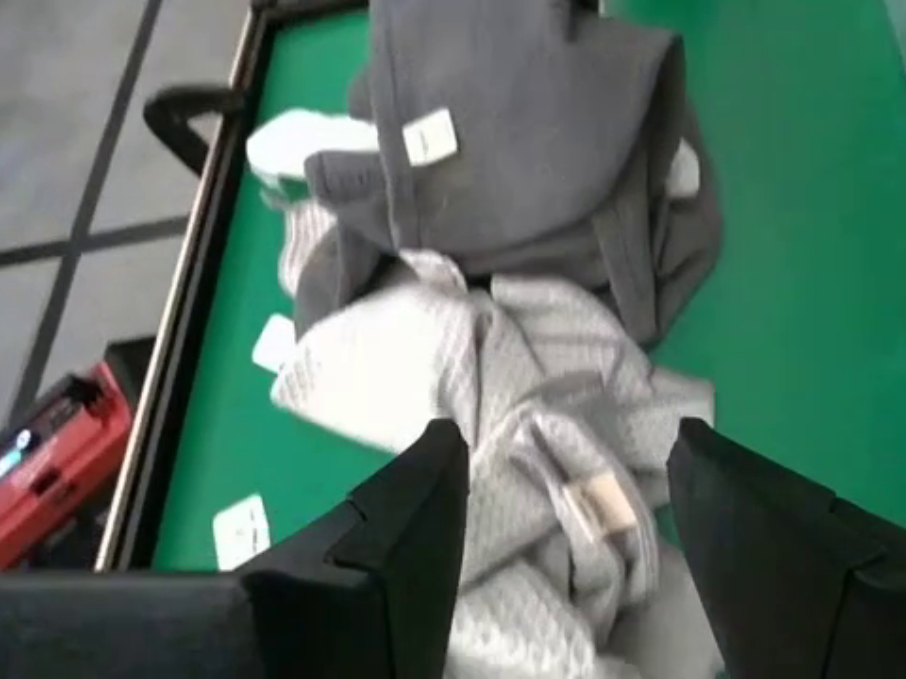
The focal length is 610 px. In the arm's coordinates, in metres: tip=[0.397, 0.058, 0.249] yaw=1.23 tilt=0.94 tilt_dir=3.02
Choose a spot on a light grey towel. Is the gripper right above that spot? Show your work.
Light grey towel: pixel (465, 395)
Where the gripper would land: (663, 610)
Error right in the image: about -0.086 m
Error up in the image: about 0.106 m
Image right, in the arm's axes = (cos(yaw), sin(yaw)) = (cos(1.23), sin(1.23)) = (0.334, 0.942)
Image up, in the arm's axes = (-sin(yaw), cos(yaw)) = (-0.942, 0.334)
Move = error right * image right + error up * image up = -0.086 * (0.334, 0.942) + 0.106 * (-0.942, 0.334) = (-0.129, -0.046) m
Target = tip + move = (0.397, 0.058) + (-0.129, -0.046) = (0.268, 0.012) m
Length of the move = sqrt((-0.129)^2 + (-0.046)^2) = 0.137 m
Lined up (within 0.02 m)? 0.137 >= 0.02, so no
